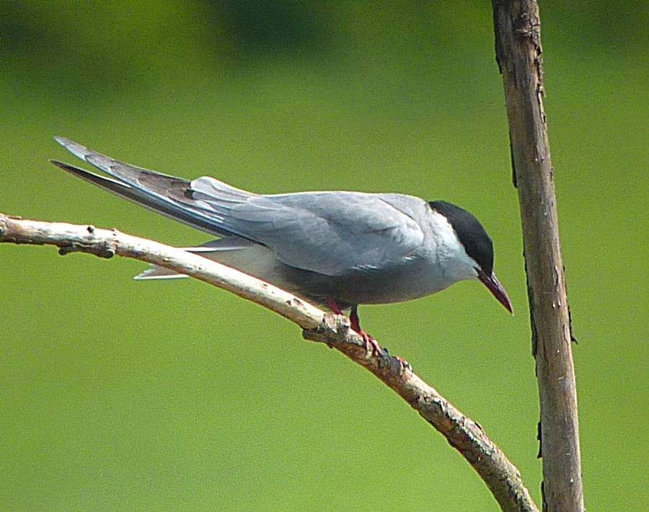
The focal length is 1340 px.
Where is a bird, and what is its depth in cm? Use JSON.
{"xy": [314, 237], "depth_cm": 73.6}
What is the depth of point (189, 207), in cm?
71.4
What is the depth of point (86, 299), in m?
0.923
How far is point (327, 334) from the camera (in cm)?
64.1
